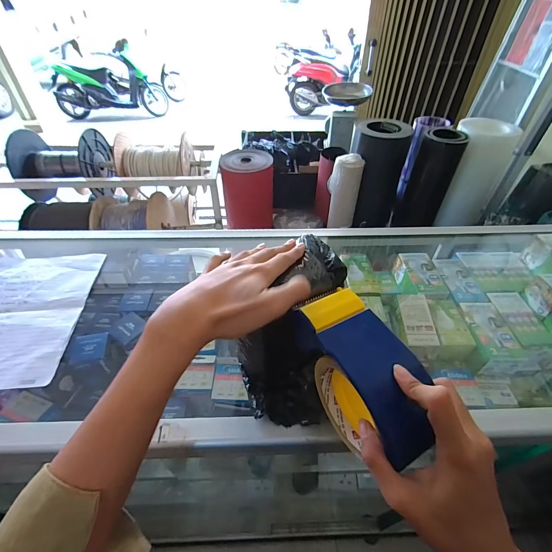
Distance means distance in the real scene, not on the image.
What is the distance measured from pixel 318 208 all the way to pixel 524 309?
3.849 ft

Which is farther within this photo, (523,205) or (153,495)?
(523,205)

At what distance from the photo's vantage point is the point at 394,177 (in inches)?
57.59

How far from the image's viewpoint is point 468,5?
6.274ft

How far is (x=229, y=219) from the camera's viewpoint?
151.6 centimetres

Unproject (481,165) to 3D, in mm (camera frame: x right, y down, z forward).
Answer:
(936, -504, 1369)

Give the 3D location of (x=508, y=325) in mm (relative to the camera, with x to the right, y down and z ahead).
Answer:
(399, 85, 517)

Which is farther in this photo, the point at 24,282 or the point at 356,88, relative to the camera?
the point at 356,88

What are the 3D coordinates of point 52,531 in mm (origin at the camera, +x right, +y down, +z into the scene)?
(-117, 134, 157)

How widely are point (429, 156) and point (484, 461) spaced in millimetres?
1340

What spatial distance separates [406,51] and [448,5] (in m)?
0.31

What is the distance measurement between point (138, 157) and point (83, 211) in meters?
0.41

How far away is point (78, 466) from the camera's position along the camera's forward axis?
0.17m

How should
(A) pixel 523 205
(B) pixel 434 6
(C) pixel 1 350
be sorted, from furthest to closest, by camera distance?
1. (B) pixel 434 6
2. (A) pixel 523 205
3. (C) pixel 1 350

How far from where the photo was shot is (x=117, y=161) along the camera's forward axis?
1.26 meters

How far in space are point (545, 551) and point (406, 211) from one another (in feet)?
4.84

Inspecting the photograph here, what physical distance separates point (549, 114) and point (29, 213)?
2.47 meters

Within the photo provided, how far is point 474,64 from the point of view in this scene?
2125 millimetres

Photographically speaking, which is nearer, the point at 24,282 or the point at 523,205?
the point at 24,282

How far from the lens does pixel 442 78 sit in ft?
7.09

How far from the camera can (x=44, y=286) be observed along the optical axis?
0.49 metres

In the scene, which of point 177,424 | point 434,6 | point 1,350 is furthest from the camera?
point 434,6

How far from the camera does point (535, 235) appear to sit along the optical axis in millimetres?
628
